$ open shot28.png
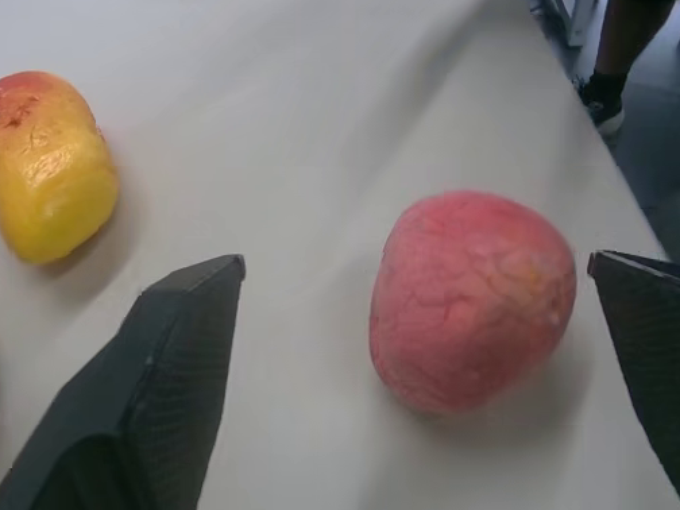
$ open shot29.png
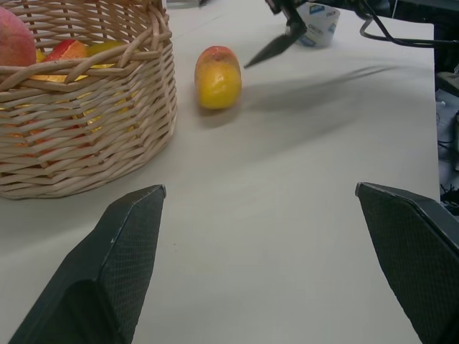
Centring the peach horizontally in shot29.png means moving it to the right.
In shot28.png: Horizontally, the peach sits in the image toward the right.
